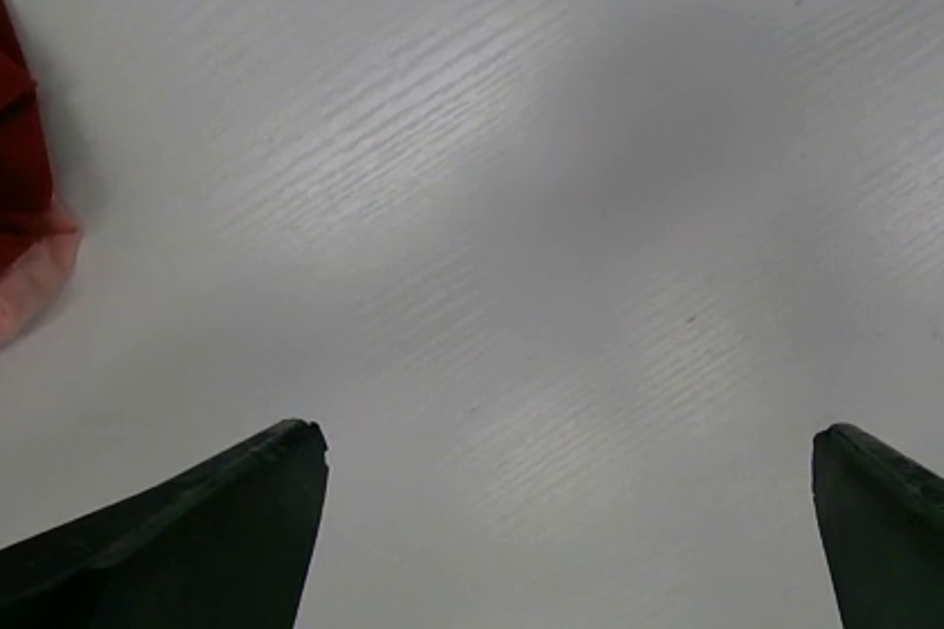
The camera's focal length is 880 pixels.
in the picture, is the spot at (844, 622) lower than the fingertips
Yes.
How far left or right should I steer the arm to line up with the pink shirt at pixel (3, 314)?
Maybe 17.0 centimeters to the left.
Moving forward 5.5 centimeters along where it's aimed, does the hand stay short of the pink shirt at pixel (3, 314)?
Yes.
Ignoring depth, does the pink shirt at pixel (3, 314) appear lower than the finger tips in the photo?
No.
